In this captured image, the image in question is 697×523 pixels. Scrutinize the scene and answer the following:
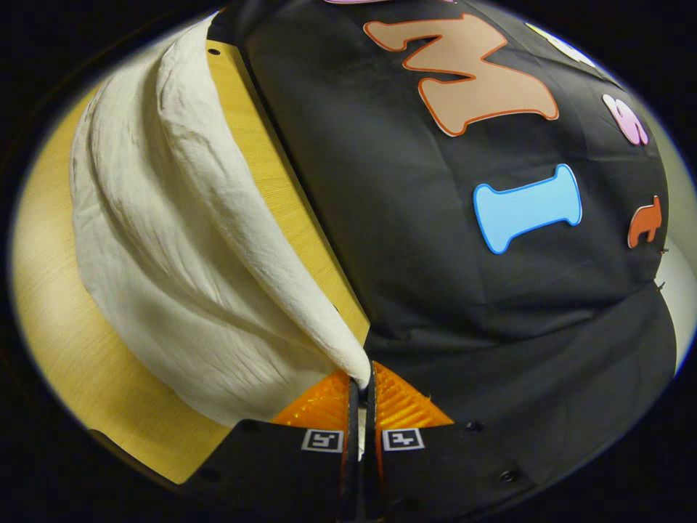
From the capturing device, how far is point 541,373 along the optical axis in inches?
19.15

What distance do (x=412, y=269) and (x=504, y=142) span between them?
1.332ft

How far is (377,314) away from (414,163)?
450 millimetres

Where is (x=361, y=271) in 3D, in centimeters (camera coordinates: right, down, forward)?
(3.3, 2.8, 57.8)

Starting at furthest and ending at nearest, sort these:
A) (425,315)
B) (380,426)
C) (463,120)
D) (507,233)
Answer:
(425,315), (507,233), (463,120), (380,426)

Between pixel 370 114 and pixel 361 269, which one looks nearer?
pixel 370 114

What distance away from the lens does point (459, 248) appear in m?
0.491

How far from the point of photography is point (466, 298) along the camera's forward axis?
21.51 inches

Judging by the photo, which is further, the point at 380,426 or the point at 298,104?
the point at 298,104

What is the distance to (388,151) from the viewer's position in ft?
1.424

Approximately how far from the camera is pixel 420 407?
6.8cm

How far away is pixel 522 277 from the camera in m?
0.486

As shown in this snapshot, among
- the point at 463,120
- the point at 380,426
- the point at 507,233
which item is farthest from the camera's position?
the point at 507,233

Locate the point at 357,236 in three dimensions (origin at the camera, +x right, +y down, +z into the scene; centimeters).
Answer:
(2.1, -6.7, 54.0)

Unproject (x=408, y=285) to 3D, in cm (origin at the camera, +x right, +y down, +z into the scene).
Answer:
(15.1, 7.0, 56.9)

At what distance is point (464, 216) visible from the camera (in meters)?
0.456

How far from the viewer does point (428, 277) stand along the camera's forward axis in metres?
0.545

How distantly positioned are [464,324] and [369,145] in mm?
580

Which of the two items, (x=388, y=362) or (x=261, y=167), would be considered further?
(x=388, y=362)

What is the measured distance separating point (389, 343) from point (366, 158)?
1.904ft

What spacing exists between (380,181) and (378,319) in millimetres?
411

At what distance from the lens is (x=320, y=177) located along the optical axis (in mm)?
495

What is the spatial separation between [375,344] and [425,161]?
0.583m
